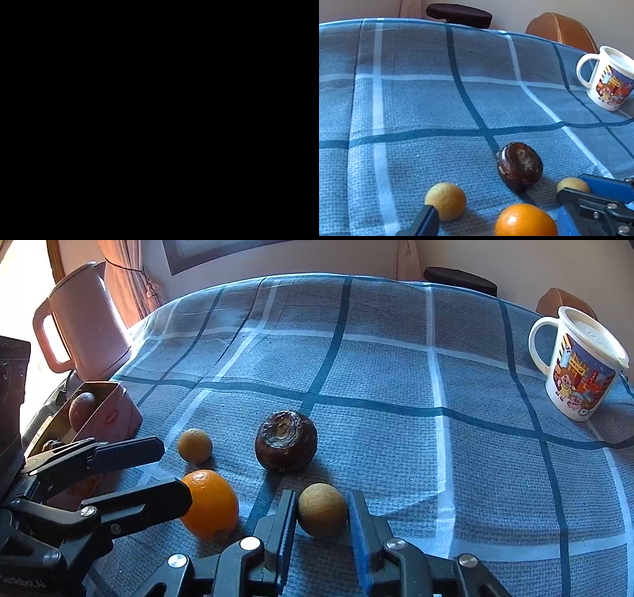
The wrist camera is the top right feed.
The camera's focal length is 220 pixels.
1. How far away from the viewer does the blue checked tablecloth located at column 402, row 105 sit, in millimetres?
Estimated at 210 millimetres.
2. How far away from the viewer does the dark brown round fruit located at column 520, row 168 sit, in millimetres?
Estimated at 173 millimetres.
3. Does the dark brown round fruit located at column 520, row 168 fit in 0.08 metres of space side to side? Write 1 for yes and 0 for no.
1
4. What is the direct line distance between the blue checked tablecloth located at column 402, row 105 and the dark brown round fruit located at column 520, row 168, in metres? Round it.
Best guess: 0.13 metres.
